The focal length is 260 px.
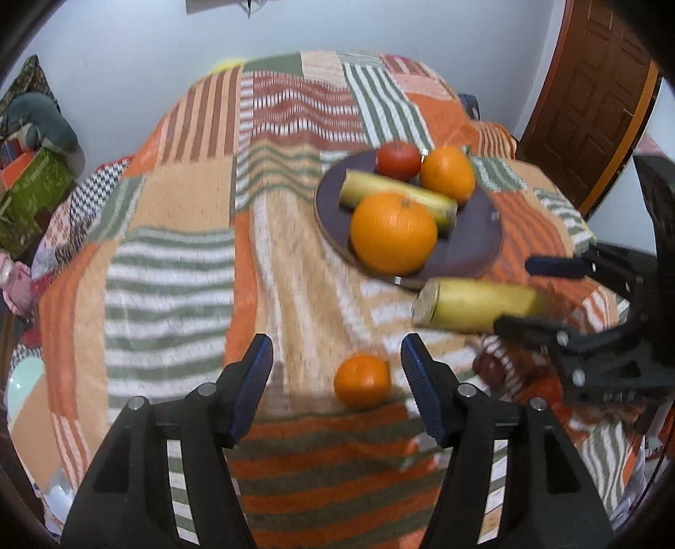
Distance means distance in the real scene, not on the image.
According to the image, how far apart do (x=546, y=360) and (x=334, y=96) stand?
0.464m

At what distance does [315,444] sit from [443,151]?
26.9 centimetres

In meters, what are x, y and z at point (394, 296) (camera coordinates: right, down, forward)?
(0.042, 0.018, 0.193)

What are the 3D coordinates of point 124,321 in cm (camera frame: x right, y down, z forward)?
(-17.4, 3.9, 15.5)

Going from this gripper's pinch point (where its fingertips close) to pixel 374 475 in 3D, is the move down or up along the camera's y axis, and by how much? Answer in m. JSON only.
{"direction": "down", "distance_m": 0.080}

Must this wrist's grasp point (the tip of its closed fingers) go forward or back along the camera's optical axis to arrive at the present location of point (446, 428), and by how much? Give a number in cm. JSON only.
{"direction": "back", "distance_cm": 7.2}

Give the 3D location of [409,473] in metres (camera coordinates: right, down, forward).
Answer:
(0.041, 0.116, 0.113)

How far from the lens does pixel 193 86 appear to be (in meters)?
0.318

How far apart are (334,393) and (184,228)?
0.206 m

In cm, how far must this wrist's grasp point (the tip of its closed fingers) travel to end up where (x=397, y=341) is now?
5.7

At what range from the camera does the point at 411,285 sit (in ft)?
0.640

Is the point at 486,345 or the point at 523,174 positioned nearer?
the point at 486,345

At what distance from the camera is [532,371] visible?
151 millimetres

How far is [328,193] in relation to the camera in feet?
0.796

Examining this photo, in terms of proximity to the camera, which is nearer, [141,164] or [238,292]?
[238,292]

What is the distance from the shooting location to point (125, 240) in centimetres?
18.4

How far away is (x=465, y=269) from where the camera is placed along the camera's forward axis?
0.205m

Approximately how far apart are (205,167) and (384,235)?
0.805 feet

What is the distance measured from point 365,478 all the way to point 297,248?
0.172 metres

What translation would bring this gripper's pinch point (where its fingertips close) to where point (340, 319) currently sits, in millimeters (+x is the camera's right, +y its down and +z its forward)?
(1, -2, 48)

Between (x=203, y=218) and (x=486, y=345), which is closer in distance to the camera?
(x=486, y=345)

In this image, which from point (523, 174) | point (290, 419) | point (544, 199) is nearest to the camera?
point (290, 419)

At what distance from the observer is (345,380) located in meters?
0.141

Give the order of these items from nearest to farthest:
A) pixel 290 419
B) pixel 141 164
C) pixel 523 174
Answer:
pixel 290 419 → pixel 141 164 → pixel 523 174

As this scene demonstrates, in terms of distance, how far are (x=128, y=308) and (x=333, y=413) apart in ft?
0.589

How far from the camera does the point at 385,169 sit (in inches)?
9.88

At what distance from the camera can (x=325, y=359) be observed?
170 mm
